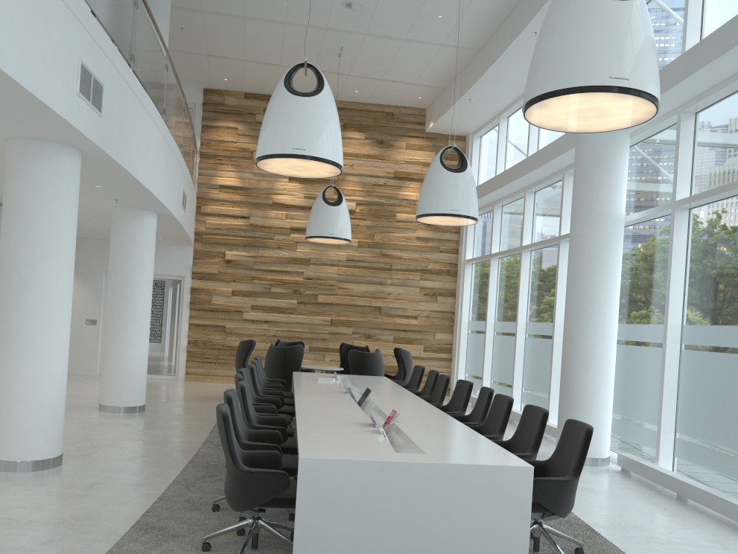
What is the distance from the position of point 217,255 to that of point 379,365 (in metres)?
5.80

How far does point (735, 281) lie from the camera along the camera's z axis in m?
6.63

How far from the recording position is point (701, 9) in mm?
7751

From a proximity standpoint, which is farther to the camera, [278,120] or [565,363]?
[565,363]

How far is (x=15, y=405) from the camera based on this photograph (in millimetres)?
6037

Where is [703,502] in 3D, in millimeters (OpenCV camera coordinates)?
(3177, 2145, 6144)

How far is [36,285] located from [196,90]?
10.3 meters

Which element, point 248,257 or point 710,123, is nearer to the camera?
point 710,123

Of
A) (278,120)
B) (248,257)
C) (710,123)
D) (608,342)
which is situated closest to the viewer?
(278,120)

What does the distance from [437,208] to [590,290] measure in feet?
7.39

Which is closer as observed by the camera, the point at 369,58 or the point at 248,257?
the point at 369,58

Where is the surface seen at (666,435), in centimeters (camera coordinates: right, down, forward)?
(338, 180, 740)

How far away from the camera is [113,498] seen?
5.36 m

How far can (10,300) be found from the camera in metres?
6.11

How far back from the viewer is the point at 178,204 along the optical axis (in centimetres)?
1103

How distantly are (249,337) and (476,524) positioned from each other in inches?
455

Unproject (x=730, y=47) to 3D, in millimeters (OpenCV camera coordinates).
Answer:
(3302, -2089, 6195)

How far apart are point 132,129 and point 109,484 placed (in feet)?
12.9

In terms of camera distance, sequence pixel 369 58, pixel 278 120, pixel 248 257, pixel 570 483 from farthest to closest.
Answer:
pixel 248 257 > pixel 369 58 > pixel 278 120 > pixel 570 483

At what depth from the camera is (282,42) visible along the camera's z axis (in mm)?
12638

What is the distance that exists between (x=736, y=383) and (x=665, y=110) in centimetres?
331

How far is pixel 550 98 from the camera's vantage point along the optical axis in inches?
169

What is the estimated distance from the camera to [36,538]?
14.2 ft
